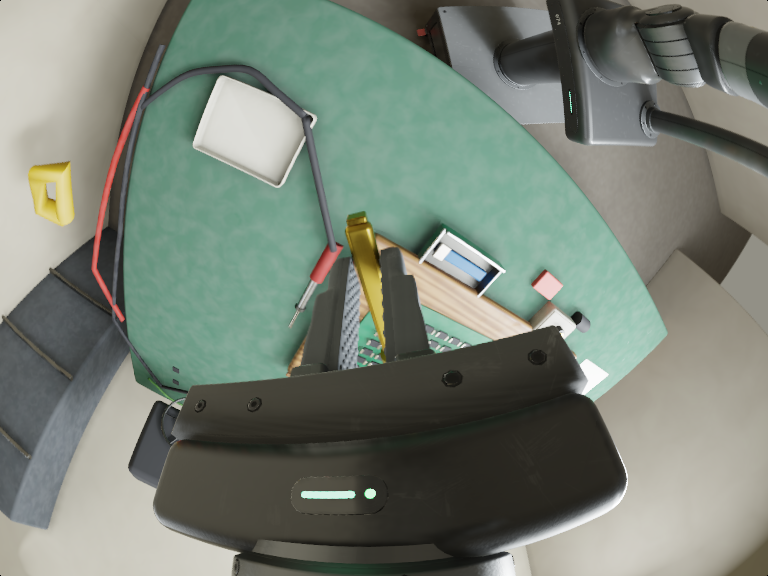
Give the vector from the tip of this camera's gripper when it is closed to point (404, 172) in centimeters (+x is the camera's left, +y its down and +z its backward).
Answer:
(-4.8, -21.8, -38.7)

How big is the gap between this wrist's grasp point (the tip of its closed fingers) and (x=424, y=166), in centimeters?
45.3

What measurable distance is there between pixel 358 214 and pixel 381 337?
78 millimetres

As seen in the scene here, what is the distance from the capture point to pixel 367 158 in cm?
52.2

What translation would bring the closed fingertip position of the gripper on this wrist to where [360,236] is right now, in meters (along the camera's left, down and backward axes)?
(0.004, -0.014, 0.015)

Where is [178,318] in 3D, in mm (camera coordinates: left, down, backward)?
(635, 94, -734)

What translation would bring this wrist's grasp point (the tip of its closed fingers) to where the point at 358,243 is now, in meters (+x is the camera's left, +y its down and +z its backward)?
(0.005, -0.011, 0.013)

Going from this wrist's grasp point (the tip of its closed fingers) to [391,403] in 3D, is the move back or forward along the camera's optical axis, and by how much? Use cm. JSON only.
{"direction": "back", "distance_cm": 9.4}

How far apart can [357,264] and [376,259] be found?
0.010 metres

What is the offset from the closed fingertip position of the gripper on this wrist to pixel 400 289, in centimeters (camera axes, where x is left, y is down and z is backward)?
(-1.4, 1.1, 4.0)

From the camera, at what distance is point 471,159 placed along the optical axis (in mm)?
526

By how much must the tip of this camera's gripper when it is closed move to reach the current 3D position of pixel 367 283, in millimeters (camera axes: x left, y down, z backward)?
(1, 8, 0)

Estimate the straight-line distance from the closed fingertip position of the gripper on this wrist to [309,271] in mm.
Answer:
537

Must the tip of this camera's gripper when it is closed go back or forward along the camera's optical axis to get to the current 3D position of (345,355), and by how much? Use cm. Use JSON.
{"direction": "back", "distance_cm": 5.4}

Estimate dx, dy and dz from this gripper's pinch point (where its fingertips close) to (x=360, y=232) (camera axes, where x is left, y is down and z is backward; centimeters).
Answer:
(0.4, -1.6, 1.6)

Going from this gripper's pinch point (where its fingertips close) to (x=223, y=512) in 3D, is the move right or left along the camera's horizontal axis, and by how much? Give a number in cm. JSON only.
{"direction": "left", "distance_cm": 2.6}

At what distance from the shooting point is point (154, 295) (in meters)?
0.681

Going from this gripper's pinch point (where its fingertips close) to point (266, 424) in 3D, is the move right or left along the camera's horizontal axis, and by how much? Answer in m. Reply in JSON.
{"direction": "left", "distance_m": 0.021}

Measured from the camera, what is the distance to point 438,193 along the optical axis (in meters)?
0.568
